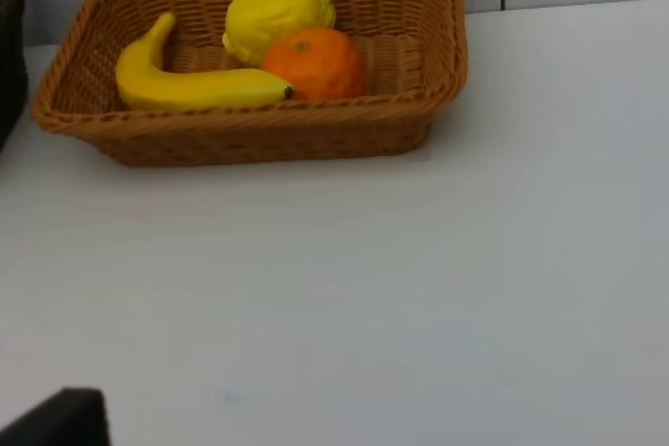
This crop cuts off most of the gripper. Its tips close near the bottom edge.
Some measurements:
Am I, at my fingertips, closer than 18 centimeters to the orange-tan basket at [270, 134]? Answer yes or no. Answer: No.
